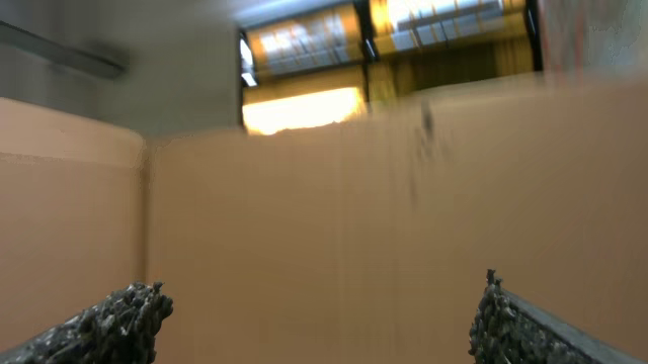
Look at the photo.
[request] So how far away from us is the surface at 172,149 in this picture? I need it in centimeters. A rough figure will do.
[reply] About 109 cm from the camera.
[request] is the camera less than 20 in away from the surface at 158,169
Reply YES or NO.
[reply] NO
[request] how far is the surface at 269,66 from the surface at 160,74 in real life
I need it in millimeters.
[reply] roughly 1236 mm
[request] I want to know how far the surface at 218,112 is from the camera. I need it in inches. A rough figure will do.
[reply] 124 in.
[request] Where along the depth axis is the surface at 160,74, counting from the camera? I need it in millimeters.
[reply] Looks like 3422 mm.
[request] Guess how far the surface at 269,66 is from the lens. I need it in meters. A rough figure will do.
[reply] Somewhere near 3.11 m.
